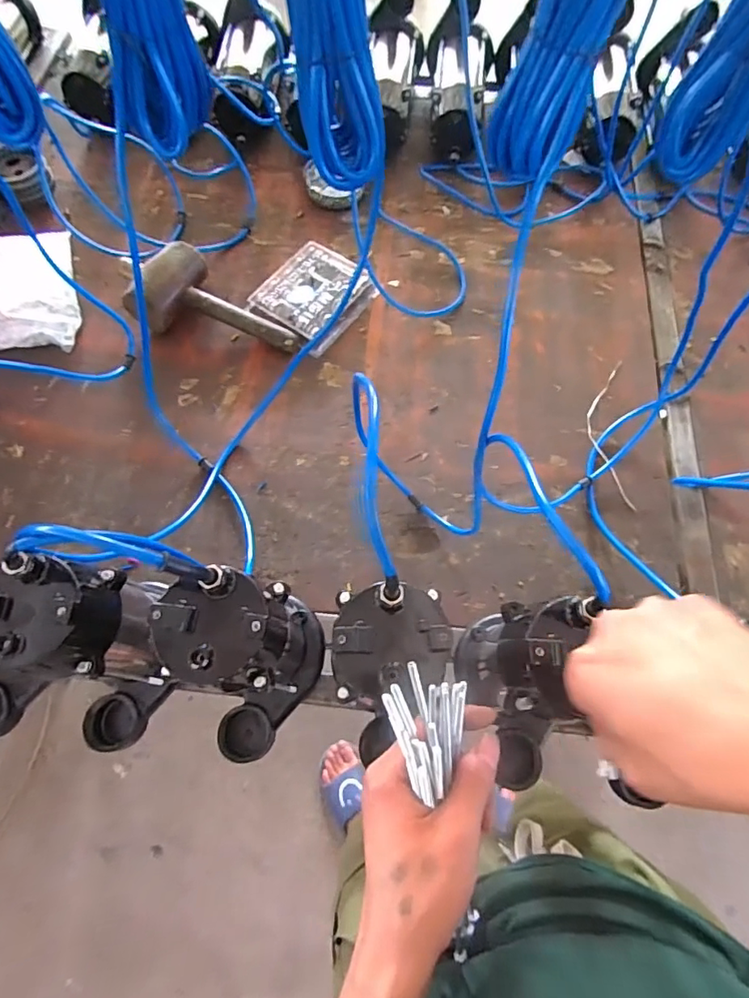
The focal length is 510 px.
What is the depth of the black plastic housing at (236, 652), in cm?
46.4
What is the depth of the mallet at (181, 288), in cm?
74.8
